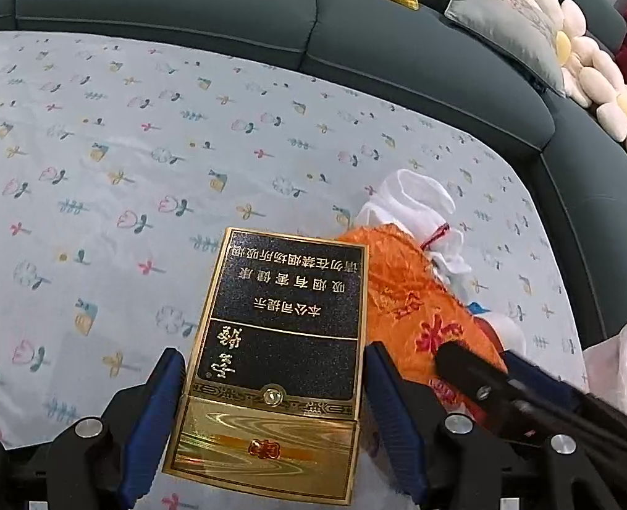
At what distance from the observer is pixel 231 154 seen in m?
0.289

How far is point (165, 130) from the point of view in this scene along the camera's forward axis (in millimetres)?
281

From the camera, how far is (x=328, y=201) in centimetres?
29.4

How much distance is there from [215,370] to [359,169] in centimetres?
25.6

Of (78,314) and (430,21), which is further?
(430,21)

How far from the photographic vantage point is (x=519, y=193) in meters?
0.416

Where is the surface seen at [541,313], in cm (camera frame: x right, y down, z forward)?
(21.7, 5.4, 31.0)

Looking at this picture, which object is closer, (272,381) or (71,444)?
(71,444)

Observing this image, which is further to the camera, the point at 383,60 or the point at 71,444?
the point at 383,60

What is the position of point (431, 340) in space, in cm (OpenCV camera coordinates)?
(6.1, 4.3, 18.5)

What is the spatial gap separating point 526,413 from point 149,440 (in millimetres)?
114

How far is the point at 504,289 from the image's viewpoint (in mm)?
309

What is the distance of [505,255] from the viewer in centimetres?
33.5

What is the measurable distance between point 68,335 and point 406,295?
191 millimetres

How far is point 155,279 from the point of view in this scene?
210 mm

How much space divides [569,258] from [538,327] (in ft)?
1.920

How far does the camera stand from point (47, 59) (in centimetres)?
28.9
